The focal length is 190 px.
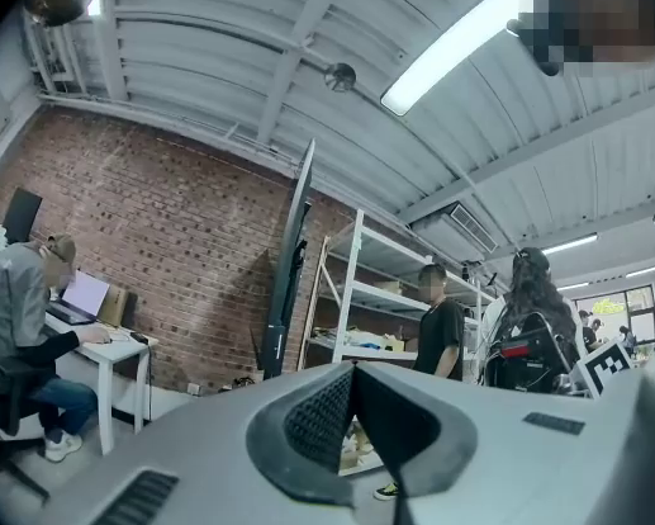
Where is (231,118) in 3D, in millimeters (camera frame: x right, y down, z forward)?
(-1060, -1532, 1697)

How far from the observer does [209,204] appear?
60.71 inches

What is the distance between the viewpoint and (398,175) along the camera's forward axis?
6.571 ft

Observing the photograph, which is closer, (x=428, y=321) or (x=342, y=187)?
(x=428, y=321)

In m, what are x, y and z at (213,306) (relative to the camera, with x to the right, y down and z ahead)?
(-0.900, 0.334, 1.387)

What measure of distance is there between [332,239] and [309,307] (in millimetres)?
650

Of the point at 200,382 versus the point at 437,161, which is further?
the point at 437,161

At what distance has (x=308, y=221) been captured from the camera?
1.91 meters

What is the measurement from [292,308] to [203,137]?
74.69 inches

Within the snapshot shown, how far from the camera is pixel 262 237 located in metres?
1.68

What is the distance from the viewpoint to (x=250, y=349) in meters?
1.42

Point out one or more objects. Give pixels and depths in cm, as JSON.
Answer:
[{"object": "shelves", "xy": [352, 280], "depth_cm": 121.2}]

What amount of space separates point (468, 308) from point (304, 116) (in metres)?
3.08

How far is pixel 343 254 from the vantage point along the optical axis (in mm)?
1853

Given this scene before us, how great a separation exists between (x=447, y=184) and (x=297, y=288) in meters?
2.07

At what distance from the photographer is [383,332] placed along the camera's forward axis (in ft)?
6.46

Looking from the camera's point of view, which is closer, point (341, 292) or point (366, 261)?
point (341, 292)

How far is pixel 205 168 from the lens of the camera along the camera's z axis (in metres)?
1.58
